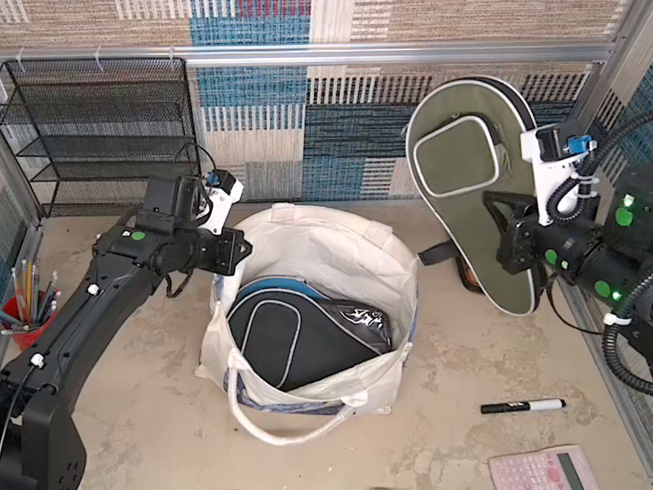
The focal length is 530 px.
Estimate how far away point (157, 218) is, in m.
0.653
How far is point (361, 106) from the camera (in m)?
1.078
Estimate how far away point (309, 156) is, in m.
1.172
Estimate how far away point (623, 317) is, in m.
0.410
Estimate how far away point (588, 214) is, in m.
0.524
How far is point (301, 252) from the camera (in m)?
0.928
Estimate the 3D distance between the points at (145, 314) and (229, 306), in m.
0.309
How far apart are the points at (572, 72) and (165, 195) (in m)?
0.855
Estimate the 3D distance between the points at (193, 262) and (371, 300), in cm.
34.5
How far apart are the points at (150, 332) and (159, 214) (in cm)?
42.9
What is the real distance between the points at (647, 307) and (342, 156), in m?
0.823
